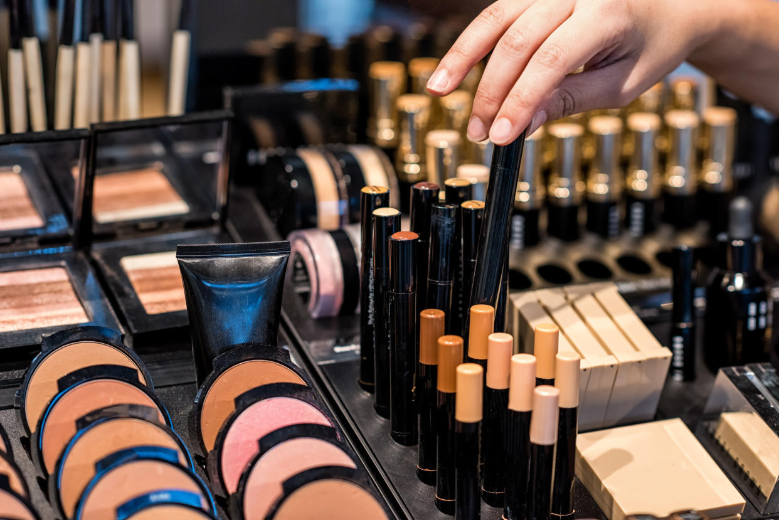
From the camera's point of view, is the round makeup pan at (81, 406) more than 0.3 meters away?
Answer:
yes
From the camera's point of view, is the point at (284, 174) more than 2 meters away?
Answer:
no
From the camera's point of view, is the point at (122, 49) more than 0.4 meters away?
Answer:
yes
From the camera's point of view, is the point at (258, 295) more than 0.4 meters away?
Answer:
yes
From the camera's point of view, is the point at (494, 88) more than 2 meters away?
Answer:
no
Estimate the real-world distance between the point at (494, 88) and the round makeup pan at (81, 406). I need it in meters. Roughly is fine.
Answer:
0.27
